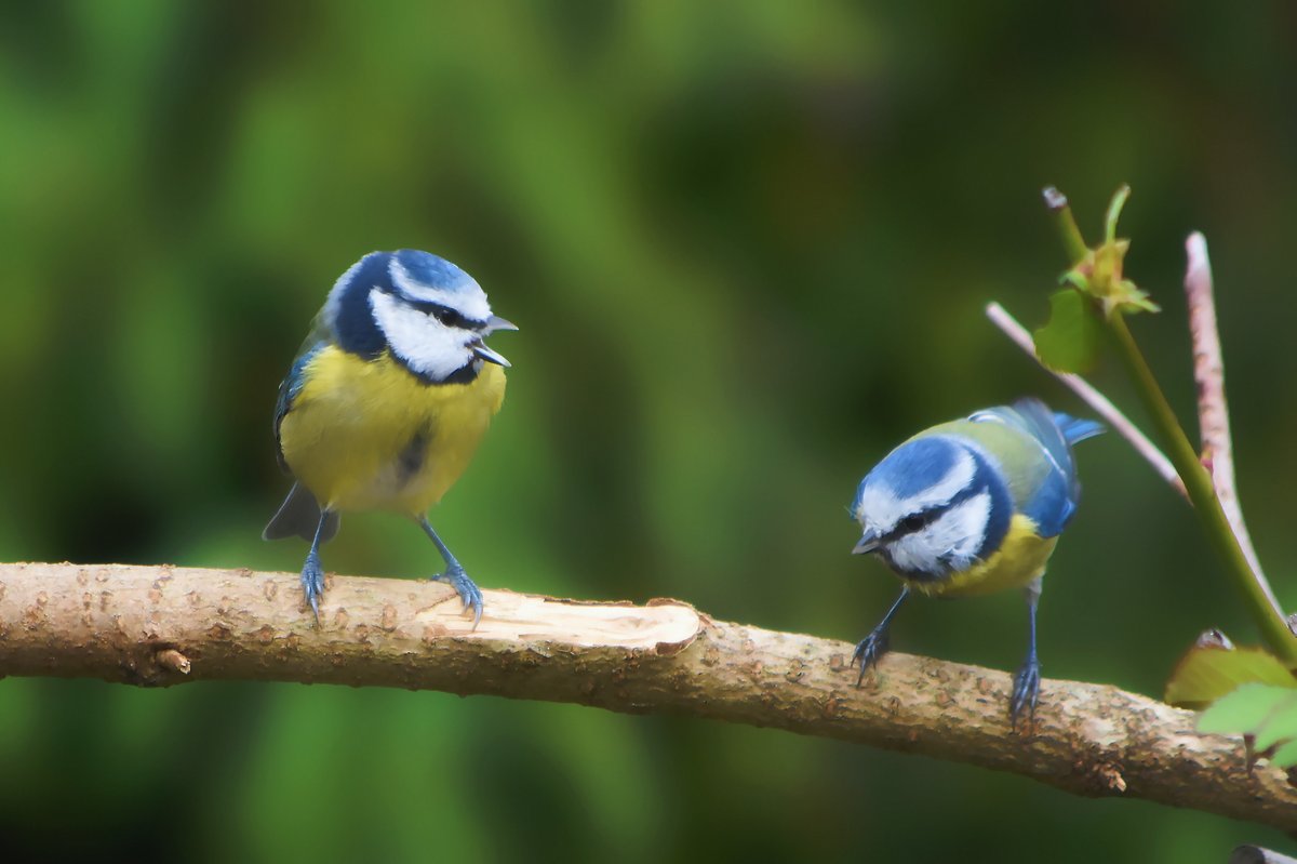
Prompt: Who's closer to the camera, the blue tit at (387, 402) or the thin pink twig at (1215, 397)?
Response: The nearer one is the thin pink twig.

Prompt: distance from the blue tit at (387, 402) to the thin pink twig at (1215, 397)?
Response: My estimate is 16.8 cm.

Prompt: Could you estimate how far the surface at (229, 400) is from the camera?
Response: Roughly 53.4 cm.

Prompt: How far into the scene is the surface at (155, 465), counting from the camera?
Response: Somewhere near 52.7 cm.

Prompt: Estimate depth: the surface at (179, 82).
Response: 54.0 cm or so.

